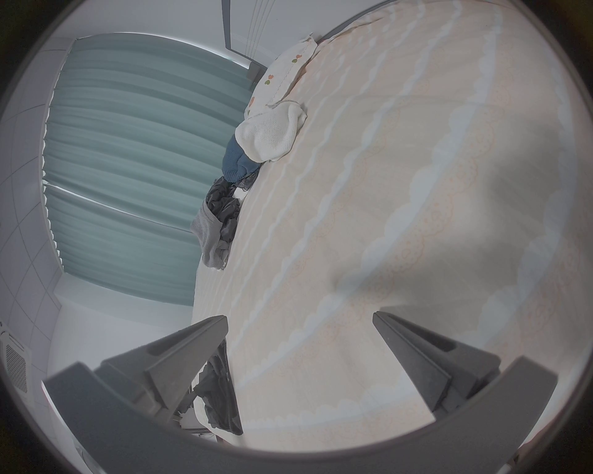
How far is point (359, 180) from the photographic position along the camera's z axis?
0.131 metres

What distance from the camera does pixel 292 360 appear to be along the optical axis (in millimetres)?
138

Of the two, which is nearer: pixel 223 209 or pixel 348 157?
pixel 348 157

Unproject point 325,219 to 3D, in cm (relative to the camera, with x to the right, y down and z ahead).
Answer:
(2.9, -1.8, 15.6)

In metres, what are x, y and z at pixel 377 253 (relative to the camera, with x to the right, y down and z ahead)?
(0.056, 0.011, 0.103)

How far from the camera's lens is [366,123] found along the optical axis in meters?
0.137

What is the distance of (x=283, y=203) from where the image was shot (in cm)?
24.1

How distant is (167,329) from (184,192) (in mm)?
2134

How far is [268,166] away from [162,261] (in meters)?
2.187

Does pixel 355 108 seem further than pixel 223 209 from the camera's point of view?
No

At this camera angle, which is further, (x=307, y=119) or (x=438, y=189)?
(x=307, y=119)

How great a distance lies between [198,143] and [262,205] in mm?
1395

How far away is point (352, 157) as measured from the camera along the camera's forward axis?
14.4cm

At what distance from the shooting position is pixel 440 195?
2.91 inches

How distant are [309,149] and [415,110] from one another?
0.153m

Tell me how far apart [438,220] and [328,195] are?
10.6cm

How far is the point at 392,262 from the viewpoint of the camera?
9.3cm

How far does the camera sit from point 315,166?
0.637ft

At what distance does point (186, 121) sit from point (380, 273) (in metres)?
1.680

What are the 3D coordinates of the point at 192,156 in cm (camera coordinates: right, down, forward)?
(-94.4, -73.8, 121.3)

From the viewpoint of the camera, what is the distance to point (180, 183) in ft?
4.270

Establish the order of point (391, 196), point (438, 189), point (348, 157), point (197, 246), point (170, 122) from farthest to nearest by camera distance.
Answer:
point (197, 246) > point (170, 122) > point (348, 157) > point (391, 196) > point (438, 189)

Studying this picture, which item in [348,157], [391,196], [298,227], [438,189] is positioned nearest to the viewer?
[438,189]
